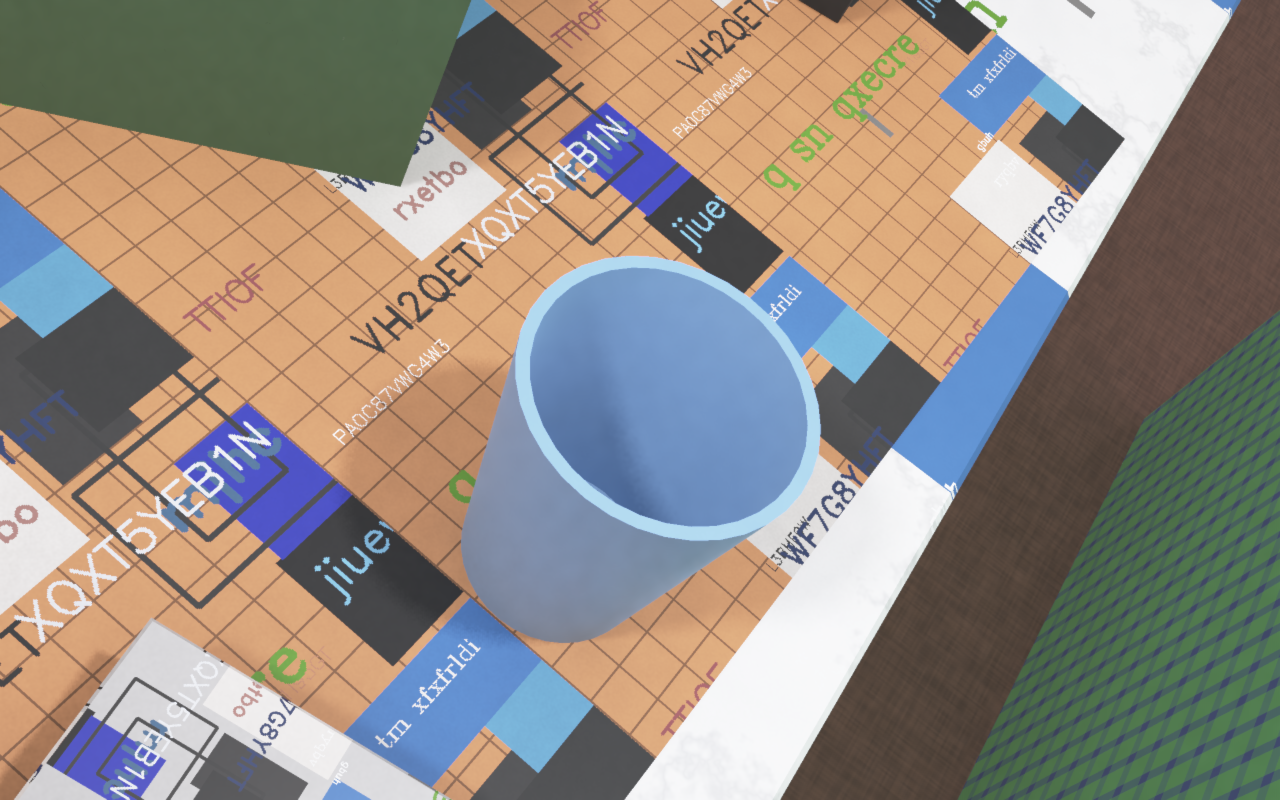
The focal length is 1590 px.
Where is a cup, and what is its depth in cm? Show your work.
Location: (643, 432)
Edges: (596, 636), (705, 271)
Apparent size = sqrt((705 - 596)^2 + (636 - 271)^2) = 381 px
True size ≈ 9.0 cm
Distance = focal length * true size / apparent size = 1590 * 9.0 / 381 = 37.6 cm
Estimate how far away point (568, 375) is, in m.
0.363
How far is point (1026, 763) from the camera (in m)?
1.341
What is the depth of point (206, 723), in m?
0.310
